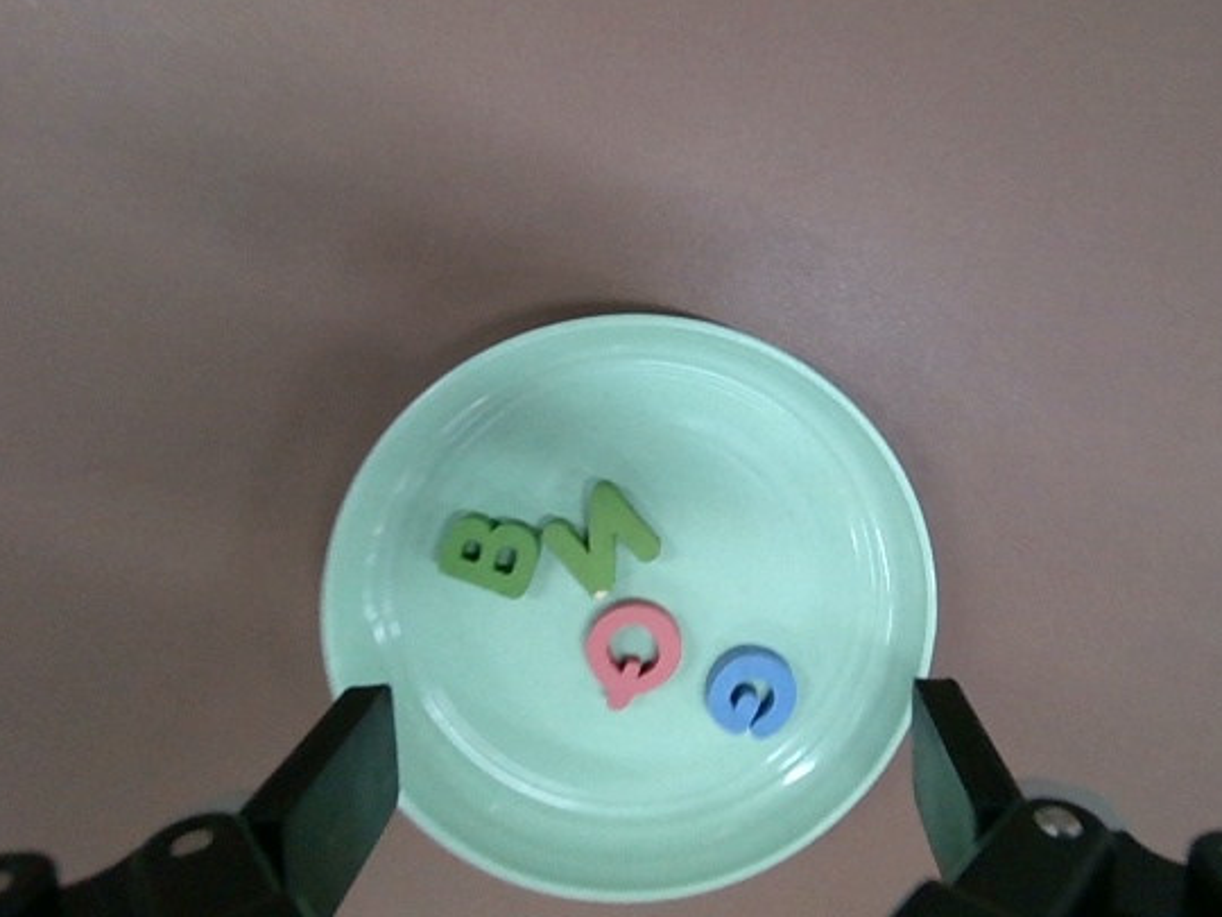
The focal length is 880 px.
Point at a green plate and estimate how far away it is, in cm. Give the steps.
Position in the image: (779, 503)
Edges: (484, 354), (782, 856)
Size in pixels = √((782 - 484)² + (856 - 354)²) = 584 px
Actual size ≈ 19.5 cm
Depth = focal length × actual size / size in pixels = 880 × 19.5 / 584 = 29.4 cm
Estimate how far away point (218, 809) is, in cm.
30.4
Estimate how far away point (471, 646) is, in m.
0.299
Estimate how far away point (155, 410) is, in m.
0.286
